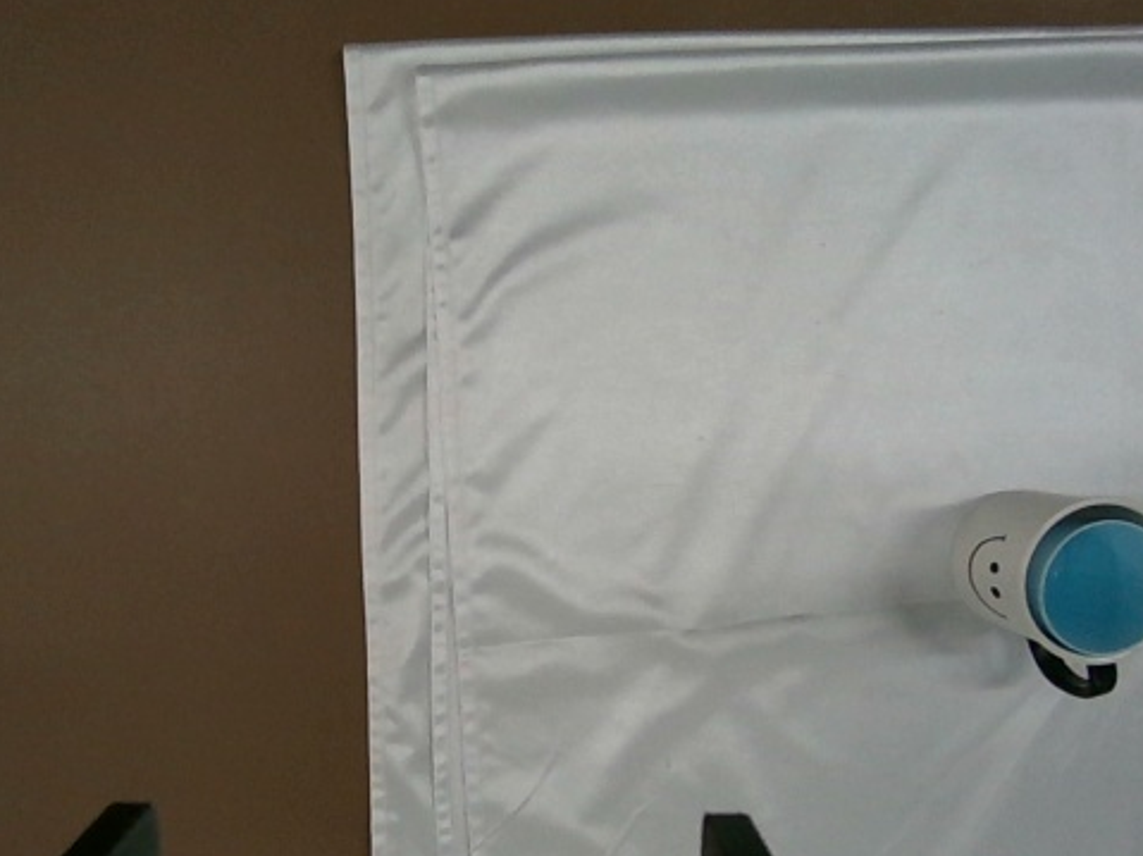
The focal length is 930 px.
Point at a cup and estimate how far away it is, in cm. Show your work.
Location: (1072, 573)
Opposite edges: (1014, 633), (1114, 502)
Apparent size = sqrt((1114 - 1014)^2 + (633 - 502)^2) = 165 px
Physical size ≈ 8.9 cm
Depth = focal length * physical size / apparent size = 930 * 8.9 / 165 = 50.2 cm
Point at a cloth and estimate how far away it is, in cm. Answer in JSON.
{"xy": [724, 306], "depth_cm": 57.3}
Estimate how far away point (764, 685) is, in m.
0.600
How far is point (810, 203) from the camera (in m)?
0.568
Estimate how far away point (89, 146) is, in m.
0.557
